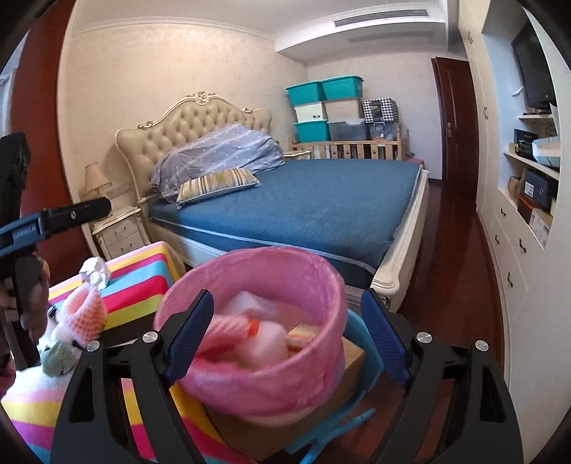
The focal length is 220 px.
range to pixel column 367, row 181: 1.206 metres.
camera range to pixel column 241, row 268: 0.351 metres.
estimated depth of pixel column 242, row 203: 1.125 metres.
